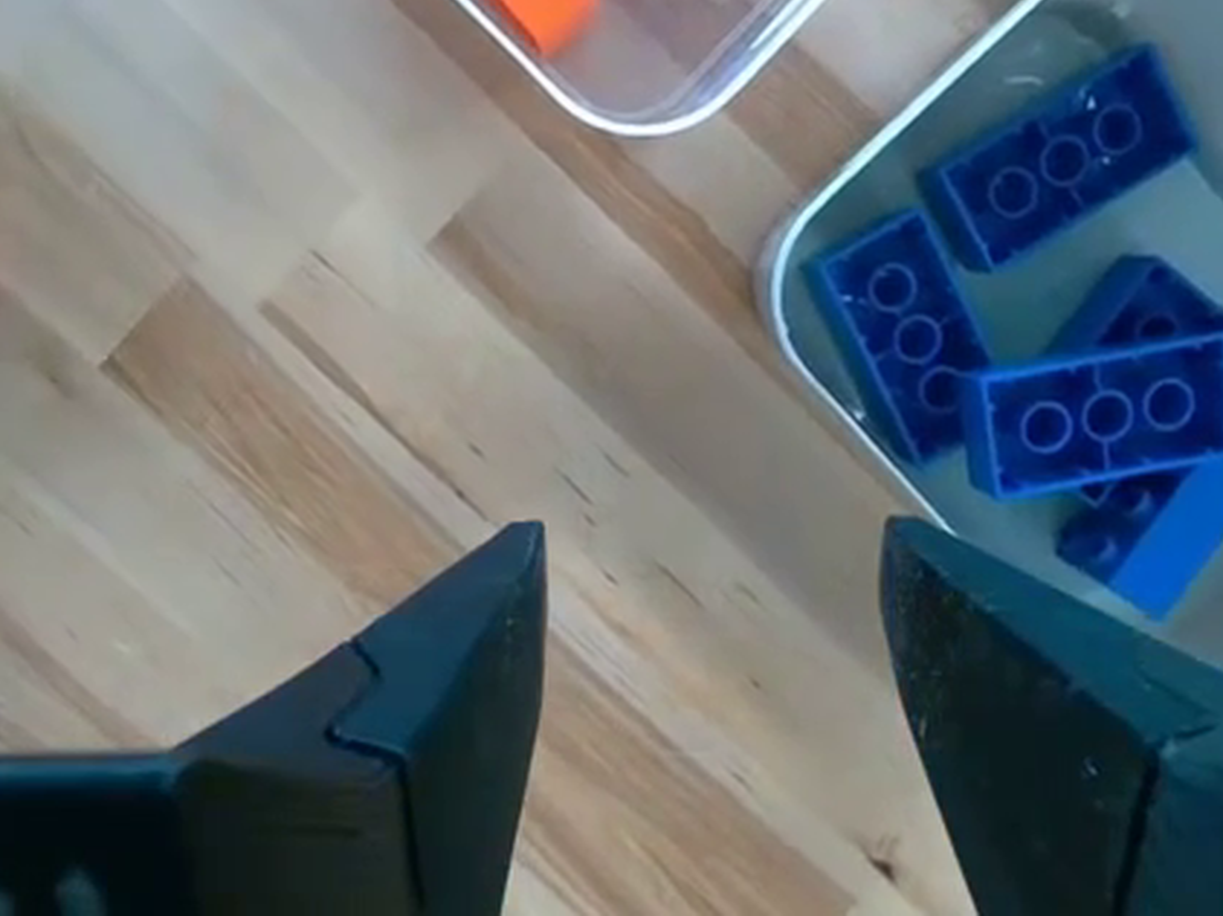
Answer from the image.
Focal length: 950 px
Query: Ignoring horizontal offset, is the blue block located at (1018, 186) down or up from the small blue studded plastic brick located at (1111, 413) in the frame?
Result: up
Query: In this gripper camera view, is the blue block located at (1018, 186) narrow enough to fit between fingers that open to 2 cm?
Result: no
